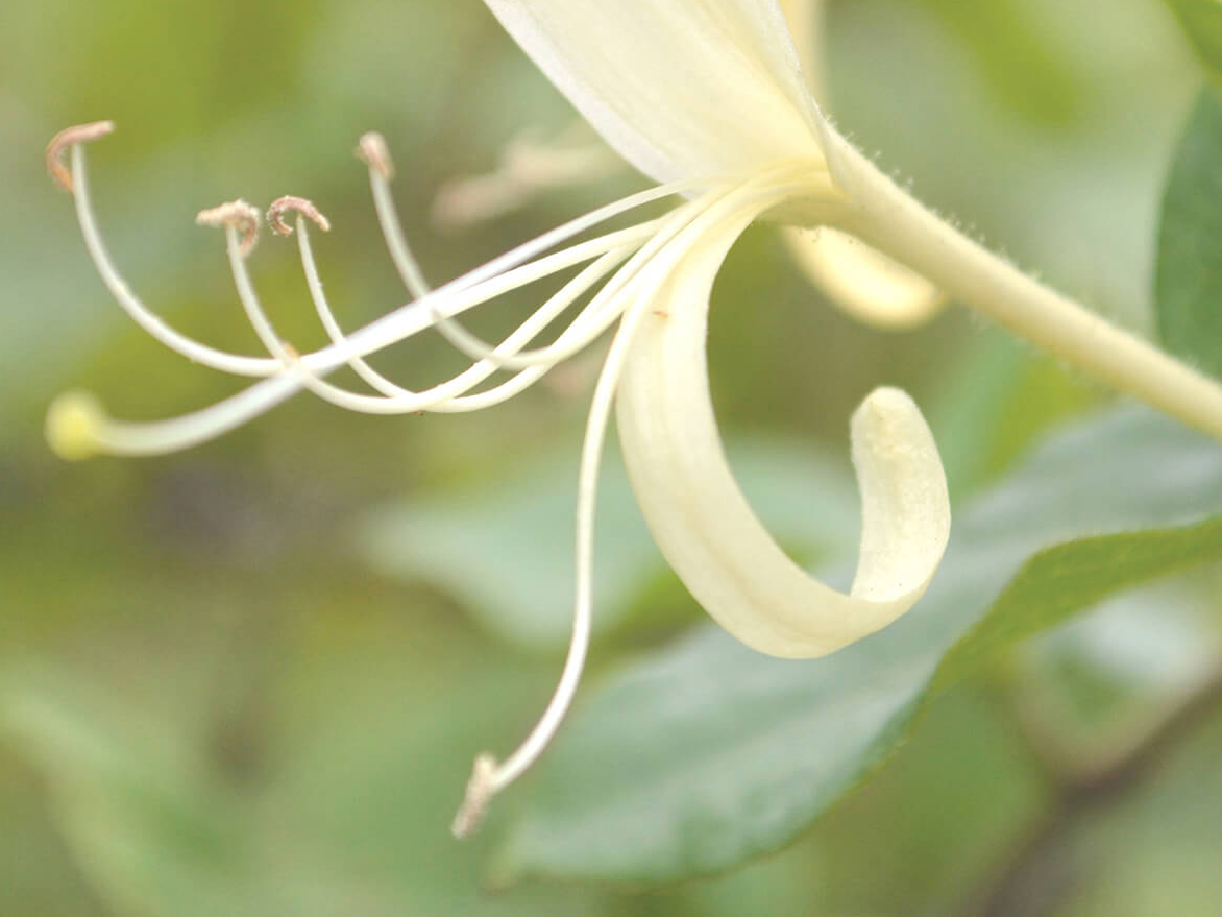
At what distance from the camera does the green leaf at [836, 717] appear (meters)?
0.092 meters
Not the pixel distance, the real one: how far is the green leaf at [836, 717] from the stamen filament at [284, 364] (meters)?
0.026 meters
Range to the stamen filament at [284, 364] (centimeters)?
7.6 centimeters
